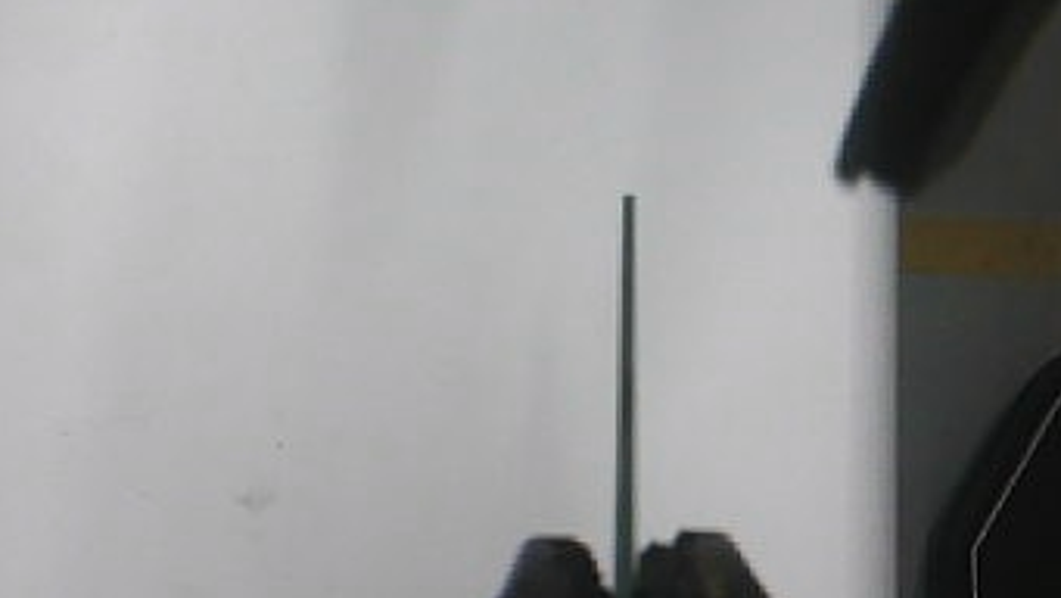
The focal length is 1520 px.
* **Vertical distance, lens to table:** 262 mm
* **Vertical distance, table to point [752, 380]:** 0 mm
